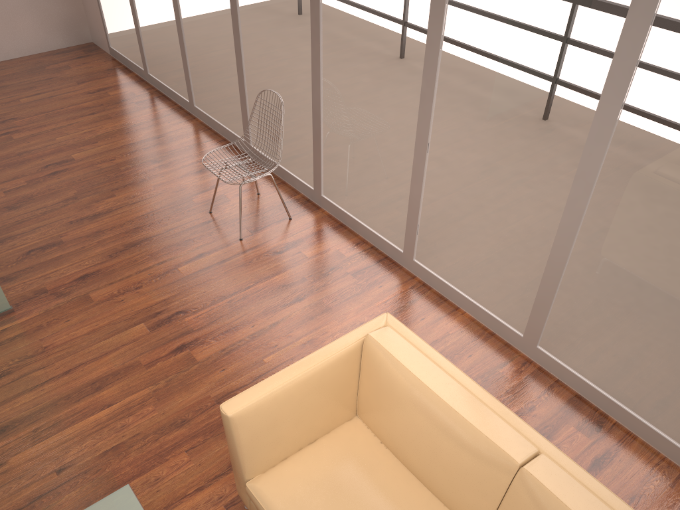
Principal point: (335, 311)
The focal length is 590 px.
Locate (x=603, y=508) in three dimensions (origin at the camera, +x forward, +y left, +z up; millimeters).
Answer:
(1881, -860, -630)

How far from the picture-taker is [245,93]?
189 inches

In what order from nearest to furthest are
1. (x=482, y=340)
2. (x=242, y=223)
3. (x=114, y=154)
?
(x=482, y=340) < (x=242, y=223) < (x=114, y=154)

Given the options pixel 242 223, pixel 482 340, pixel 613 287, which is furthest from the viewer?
pixel 242 223

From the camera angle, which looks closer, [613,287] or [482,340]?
[613,287]

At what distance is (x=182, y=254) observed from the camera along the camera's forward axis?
13.7 ft

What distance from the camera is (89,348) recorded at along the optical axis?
3494 mm

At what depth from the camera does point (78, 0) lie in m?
6.97

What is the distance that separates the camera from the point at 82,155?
5201mm

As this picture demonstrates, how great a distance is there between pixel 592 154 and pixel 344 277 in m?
1.83

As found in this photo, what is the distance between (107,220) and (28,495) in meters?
2.31

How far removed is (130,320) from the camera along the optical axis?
367cm

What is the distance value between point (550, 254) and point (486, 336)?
0.77m

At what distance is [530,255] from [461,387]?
120 centimetres

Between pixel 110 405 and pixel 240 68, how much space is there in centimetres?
291

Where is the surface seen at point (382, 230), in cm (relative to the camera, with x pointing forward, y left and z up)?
(410, -33, 57)

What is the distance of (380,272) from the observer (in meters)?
4.04

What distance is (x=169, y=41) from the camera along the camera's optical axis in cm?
554

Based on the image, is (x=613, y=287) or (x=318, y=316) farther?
(x=318, y=316)

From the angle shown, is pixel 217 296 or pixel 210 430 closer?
pixel 210 430

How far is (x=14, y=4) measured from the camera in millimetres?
6608

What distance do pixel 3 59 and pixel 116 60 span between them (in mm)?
1300

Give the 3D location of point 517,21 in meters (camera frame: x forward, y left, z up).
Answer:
(2.61, -0.81, 1.29)
